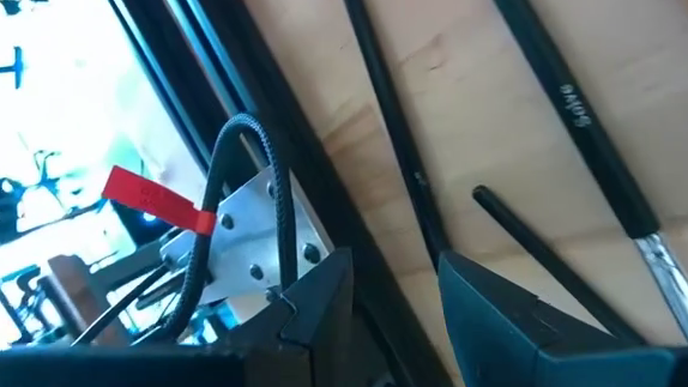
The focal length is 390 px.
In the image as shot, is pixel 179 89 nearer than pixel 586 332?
No

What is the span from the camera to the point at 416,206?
0.485ft

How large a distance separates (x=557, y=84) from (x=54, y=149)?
3.66m

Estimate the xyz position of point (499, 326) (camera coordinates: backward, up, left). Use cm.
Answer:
(-6.9, -2.4, -2.8)

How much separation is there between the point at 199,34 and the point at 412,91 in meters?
0.10

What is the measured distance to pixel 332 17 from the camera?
141 millimetres

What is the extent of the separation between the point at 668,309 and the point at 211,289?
0.777 feet

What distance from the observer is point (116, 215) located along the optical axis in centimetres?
165.6

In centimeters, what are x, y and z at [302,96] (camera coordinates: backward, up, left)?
(-16.7, 4.1, 1.7)

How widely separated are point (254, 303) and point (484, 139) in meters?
0.18

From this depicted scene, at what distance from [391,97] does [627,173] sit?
0.245ft

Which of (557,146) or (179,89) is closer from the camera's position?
(557,146)

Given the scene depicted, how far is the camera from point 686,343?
10.6cm

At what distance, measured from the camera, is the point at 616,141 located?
0.10 m

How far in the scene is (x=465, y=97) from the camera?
0.12 metres

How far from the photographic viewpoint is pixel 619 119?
96 millimetres

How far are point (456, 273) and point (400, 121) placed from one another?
66mm

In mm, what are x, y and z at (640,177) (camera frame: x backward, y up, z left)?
(-98, 4, -78)

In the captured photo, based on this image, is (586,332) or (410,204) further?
(410,204)

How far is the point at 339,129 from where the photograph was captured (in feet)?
0.53

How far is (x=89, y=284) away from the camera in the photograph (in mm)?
944

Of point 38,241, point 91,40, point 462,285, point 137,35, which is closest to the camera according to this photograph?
point 462,285

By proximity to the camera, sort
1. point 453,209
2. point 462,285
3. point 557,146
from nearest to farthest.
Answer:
point 462,285 → point 557,146 → point 453,209
